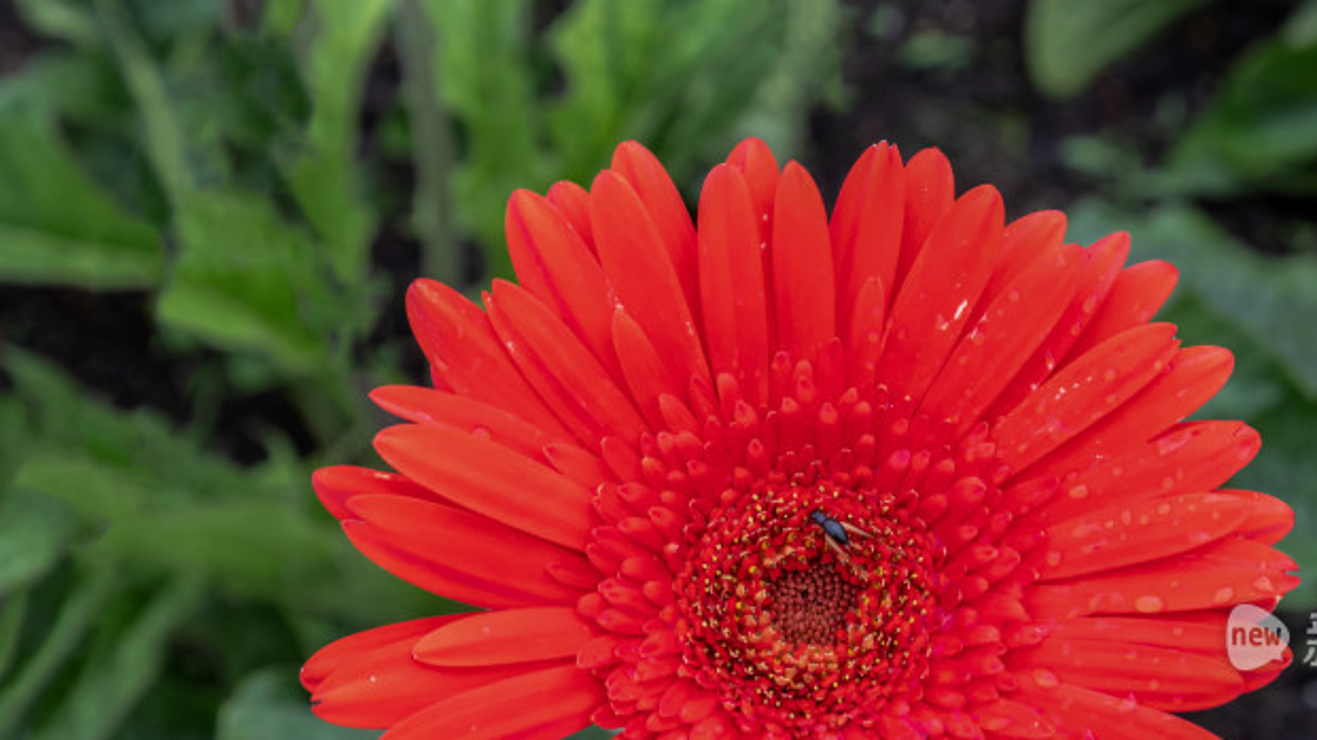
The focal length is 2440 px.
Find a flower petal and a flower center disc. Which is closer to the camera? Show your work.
Flower petal: pixel (734, 283), depth ≈ 23.4 cm
Flower center disc: pixel (806, 605), depth ≈ 27.6 cm
Depths: 23.4 < 27.6
Answer: flower petal
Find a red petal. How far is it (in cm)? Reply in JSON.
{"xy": [1173, 584], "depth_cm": 23.5}
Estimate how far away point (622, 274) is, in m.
0.230
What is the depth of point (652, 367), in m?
0.235
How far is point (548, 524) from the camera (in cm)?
23.3
